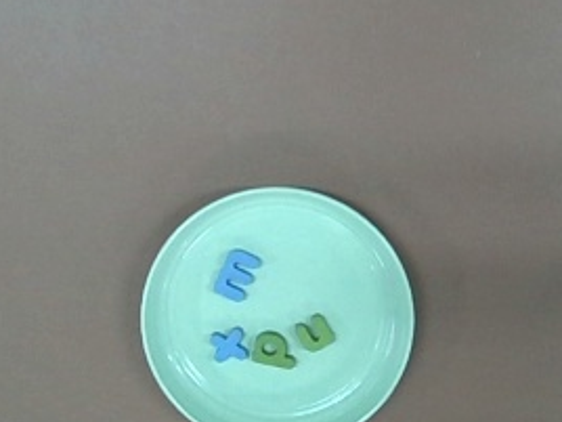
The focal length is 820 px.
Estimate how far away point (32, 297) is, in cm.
61.6
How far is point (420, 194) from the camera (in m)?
0.608
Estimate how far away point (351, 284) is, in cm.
61.2
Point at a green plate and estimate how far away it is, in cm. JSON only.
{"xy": [275, 297], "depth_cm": 61.3}
